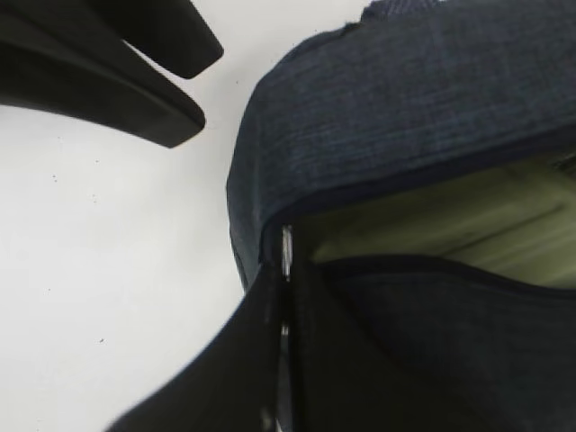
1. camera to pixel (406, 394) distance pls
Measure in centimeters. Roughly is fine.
6
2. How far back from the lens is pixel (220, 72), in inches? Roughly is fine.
15
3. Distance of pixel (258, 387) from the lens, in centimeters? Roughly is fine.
7
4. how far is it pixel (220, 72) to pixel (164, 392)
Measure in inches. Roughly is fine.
14
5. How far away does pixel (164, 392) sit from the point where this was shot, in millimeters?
65
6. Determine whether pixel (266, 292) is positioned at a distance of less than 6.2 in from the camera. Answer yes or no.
yes
